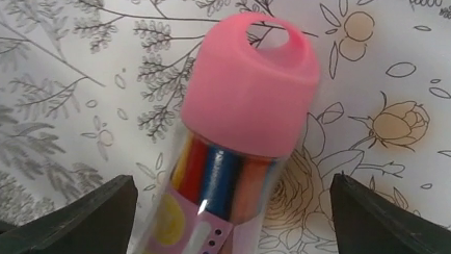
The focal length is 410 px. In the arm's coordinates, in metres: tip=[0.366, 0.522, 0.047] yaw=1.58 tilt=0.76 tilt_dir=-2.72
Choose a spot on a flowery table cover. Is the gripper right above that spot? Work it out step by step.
Flowery table cover: pixel (63, 3)
Spot straight below the gripper: (232, 185)
Error right in the picture ≈ -0.094 m
Error up in the picture ≈ 0.071 m
Picture right, in the arm's axes = (cos(yaw), sin(yaw)) = (cos(1.58), sin(1.58)) = (-0.009, 1.000)
Picture up, in the arm's axes = (-sin(yaw), cos(yaw)) = (-1.000, -0.009)
Move = error right · picture right + error up · picture up = -0.094 · (-0.009, 1.000) + 0.071 · (-1.000, -0.009) = (-0.070, -0.095) m
New position = tip + move = (0.366, 0.522) + (-0.070, -0.095) = (0.296, 0.427) m
Length of the move = √((-0.070)² + (-0.095)²) = 0.118 m
Lined up (within 0.02 m)? 0.118 ≥ 0.02, so no
